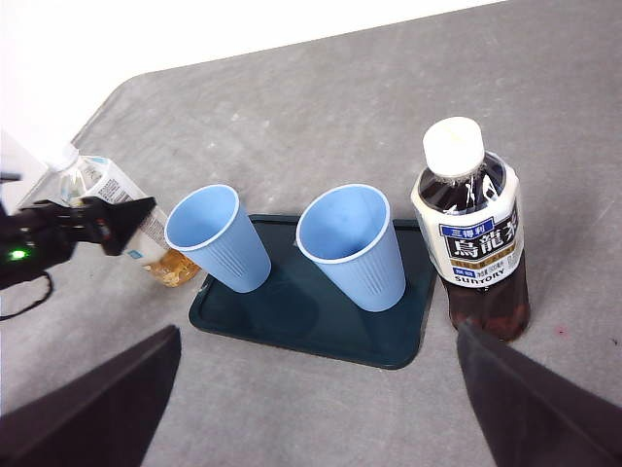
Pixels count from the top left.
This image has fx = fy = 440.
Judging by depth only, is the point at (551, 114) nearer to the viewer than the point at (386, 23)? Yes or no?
yes

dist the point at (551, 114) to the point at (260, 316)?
About 39.0 centimeters apart.

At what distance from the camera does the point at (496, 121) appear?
Estimated at 51.5 centimeters.

